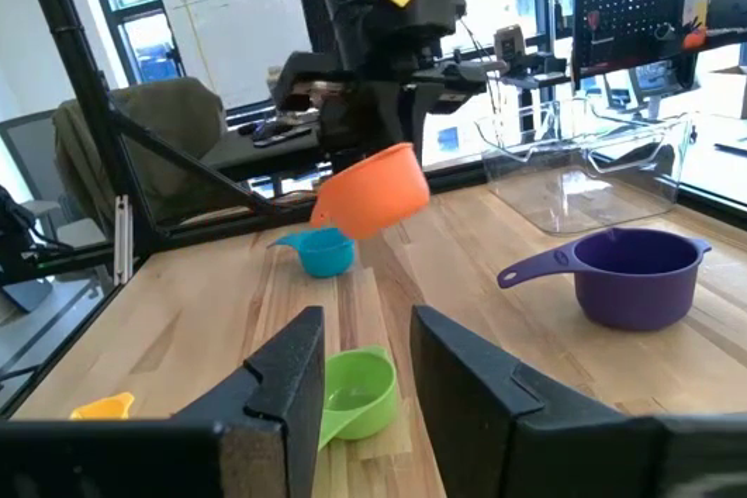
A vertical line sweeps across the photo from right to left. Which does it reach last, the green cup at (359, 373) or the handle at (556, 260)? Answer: the green cup
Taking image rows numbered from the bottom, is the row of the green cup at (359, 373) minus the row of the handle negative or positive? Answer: negative
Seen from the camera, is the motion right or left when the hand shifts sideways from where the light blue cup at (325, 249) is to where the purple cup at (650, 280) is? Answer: right
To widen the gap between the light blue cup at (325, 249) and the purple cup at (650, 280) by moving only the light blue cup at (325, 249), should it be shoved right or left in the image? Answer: left
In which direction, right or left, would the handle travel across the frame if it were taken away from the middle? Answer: right
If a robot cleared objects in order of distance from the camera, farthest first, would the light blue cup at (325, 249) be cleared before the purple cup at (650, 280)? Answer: yes
